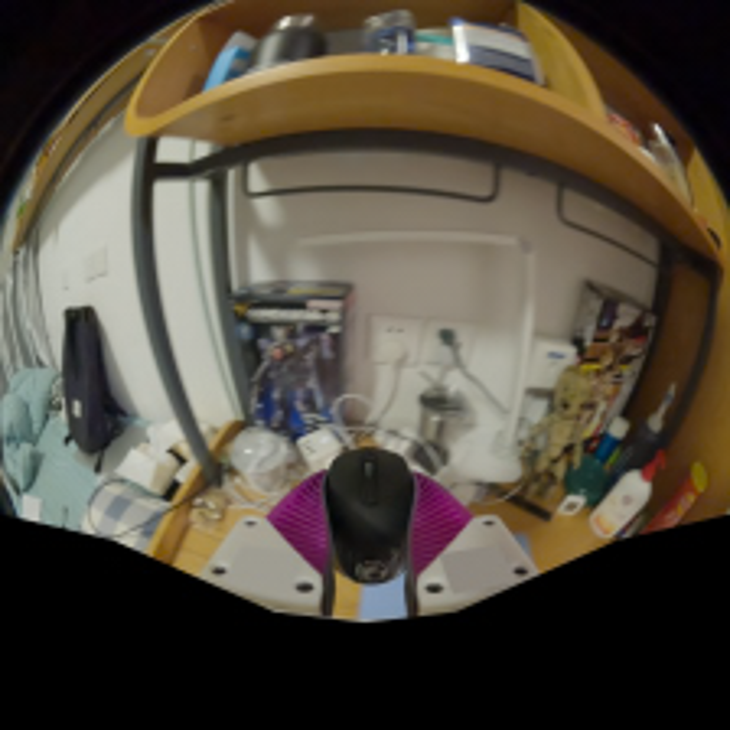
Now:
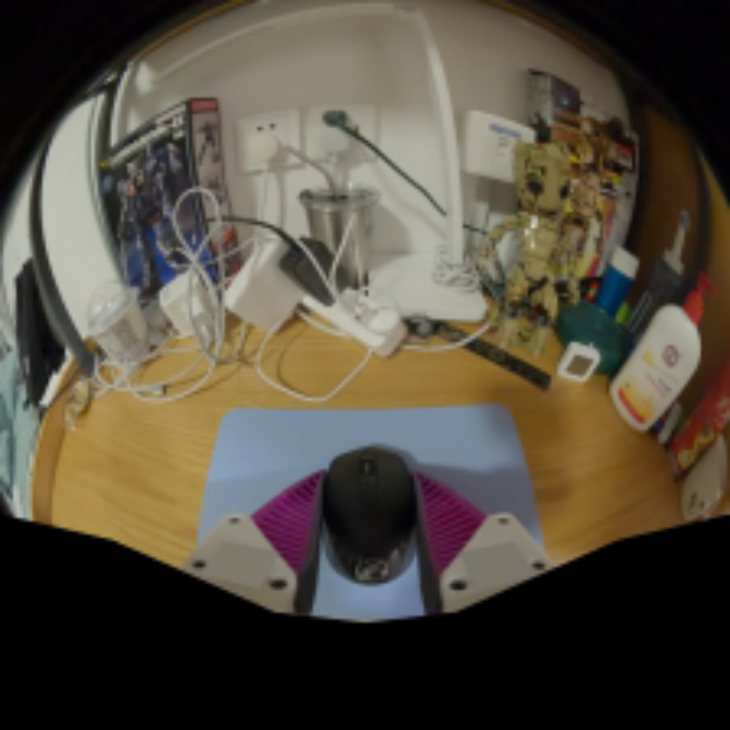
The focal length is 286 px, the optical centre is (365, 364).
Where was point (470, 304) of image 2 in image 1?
[512, 471]
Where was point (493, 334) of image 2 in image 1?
[523, 490]
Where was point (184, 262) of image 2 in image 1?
[319, 423]
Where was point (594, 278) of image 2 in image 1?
[597, 436]
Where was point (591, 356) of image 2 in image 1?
[579, 501]
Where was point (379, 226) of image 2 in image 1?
[459, 410]
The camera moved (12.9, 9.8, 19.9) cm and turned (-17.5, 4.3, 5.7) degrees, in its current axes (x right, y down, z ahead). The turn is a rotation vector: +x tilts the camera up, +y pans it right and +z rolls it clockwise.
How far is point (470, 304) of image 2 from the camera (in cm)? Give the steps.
In image 1: (512, 471)
Lens distortion: too large to triangulate
Depth by eye ≈ 32.3 cm
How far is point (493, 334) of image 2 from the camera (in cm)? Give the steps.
In image 1: (523, 490)
Lens distortion: too large to triangulate
Depth by eye ≈ 30.9 cm
